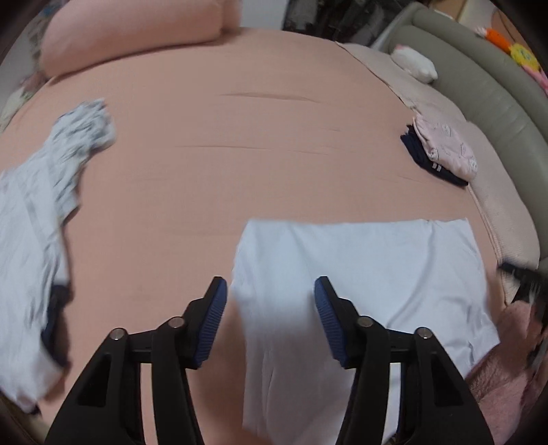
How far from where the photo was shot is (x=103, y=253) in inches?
6.10

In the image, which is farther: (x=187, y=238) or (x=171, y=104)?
(x=171, y=104)

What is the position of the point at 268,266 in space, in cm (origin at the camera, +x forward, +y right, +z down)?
(16.4, 0.0, 3.0)

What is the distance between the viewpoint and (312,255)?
17.6 centimetres

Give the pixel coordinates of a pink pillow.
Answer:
(129, 34)

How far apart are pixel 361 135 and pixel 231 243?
288 mm

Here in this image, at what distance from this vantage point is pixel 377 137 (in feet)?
1.06

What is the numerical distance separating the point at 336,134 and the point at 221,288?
288 millimetres

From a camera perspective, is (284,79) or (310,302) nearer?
(310,302)

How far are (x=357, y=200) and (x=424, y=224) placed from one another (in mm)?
110

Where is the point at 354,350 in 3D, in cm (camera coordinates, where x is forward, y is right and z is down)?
(6.4, 3.2, 4.6)

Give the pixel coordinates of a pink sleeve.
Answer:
(497, 376)

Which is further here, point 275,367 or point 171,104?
point 171,104

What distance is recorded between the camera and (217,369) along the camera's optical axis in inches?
5.22

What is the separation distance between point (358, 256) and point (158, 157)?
24.6cm

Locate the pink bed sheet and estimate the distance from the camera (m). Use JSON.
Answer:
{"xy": [239, 137], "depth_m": 0.252}

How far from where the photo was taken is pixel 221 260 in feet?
0.58

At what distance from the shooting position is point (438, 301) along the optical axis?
172 mm

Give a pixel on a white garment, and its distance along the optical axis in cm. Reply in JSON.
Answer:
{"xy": [376, 267], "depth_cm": 18.3}

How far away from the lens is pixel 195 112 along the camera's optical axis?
267mm

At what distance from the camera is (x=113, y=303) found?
138 mm
